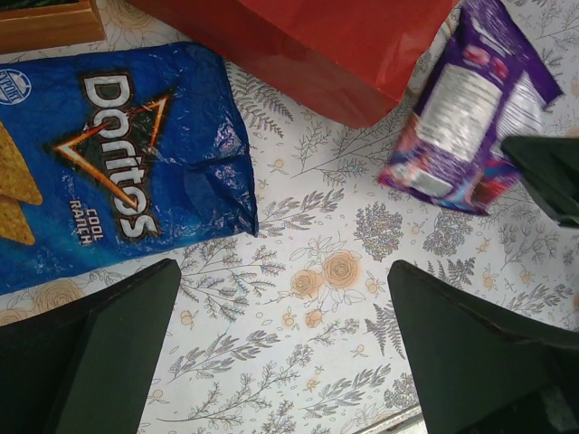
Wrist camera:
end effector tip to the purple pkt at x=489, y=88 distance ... 228 millimeters
